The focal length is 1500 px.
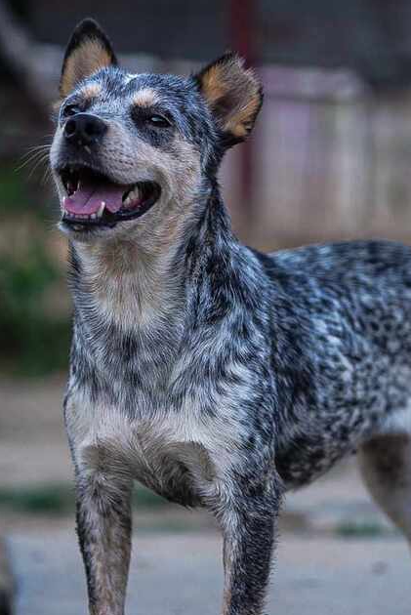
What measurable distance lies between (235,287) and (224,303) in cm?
8

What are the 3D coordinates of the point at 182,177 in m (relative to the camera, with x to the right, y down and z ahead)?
(-0.06, -0.35, 4.00)

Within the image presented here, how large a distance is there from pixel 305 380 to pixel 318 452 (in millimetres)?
230

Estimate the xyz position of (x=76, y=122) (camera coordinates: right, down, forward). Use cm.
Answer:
(-32, -47, 378)

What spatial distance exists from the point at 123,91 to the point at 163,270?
500 mm

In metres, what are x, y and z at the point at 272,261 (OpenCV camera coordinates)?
(0.21, -0.15, 4.73)

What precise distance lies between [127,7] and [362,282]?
28.4 ft

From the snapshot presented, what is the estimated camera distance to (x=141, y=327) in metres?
4.02

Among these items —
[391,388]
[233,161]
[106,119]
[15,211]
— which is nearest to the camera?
[106,119]

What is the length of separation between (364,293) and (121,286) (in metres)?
1.08

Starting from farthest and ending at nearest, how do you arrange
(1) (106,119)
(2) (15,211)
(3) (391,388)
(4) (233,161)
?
(4) (233,161) → (2) (15,211) → (3) (391,388) → (1) (106,119)

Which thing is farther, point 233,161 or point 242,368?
point 233,161

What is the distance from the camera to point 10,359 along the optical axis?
1048 cm

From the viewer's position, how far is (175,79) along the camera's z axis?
4209 millimetres

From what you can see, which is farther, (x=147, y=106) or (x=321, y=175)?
(x=321, y=175)

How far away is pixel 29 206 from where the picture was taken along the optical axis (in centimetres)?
1041

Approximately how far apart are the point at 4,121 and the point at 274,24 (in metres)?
3.39

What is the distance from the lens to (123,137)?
3.84m

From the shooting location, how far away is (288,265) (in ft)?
15.8

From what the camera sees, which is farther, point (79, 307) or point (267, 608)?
point (267, 608)

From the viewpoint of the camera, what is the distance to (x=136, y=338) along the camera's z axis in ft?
13.2

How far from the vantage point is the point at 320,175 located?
501 inches

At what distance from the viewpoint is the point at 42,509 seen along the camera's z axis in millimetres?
7351
